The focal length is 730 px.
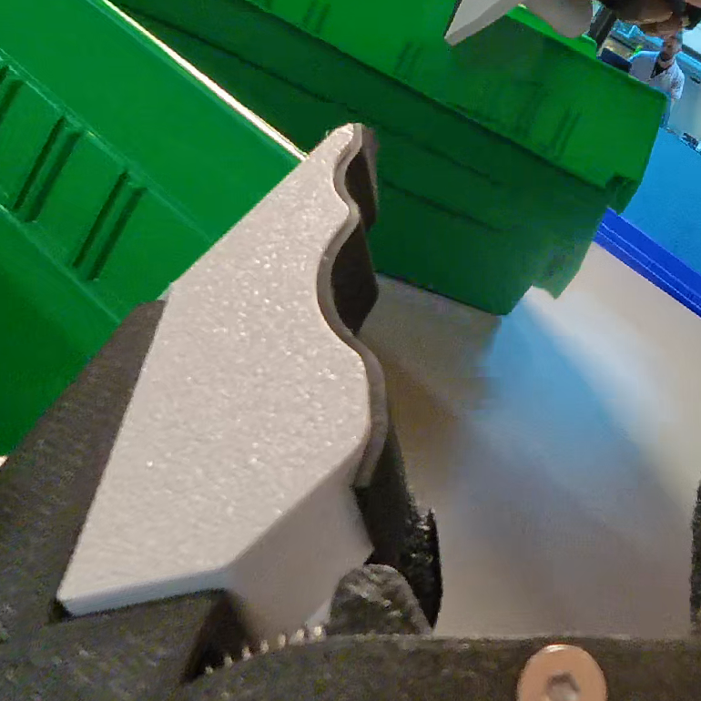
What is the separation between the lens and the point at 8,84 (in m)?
0.193

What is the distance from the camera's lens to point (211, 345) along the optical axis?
0.093 m

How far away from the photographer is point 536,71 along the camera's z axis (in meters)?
0.330

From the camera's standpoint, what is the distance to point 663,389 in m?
0.474

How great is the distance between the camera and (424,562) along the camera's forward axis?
0.234 meters

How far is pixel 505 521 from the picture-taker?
27.5 centimetres

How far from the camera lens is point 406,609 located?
0.214 ft
